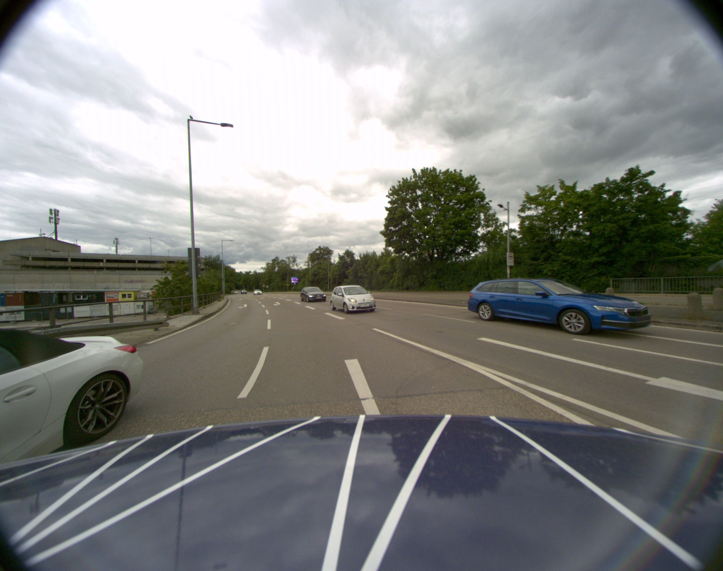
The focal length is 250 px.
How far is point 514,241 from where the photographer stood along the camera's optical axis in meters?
25.1

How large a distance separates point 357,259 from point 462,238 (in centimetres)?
2848

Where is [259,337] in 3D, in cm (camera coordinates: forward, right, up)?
(854, -349, -165)

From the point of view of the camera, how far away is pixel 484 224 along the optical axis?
27.6 metres

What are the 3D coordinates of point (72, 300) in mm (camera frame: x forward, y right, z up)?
(58664, -67208, -2694)

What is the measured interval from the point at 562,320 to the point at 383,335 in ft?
15.4

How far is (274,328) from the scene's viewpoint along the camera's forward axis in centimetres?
1004

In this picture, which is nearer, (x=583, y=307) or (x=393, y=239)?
(x=583, y=307)

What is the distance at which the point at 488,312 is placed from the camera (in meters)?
8.71

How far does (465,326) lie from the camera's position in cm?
852

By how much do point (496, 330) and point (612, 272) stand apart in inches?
712

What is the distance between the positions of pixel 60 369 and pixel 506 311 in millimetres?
9326

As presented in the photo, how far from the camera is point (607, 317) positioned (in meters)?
6.02

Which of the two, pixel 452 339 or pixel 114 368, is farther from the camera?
pixel 452 339

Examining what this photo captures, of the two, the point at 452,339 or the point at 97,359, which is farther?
the point at 452,339

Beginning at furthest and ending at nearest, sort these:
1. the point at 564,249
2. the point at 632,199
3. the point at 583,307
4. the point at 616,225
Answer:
the point at 564,249, the point at 616,225, the point at 632,199, the point at 583,307

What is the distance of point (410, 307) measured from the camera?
52.4ft

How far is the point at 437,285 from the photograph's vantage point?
33.2 m

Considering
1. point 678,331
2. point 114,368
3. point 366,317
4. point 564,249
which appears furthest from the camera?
point 564,249

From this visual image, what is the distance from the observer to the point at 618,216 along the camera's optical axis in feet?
60.3

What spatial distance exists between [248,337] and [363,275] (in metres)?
40.6

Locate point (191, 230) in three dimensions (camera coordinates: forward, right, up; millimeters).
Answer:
(14341, -9701, 3262)

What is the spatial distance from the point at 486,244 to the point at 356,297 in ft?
67.9
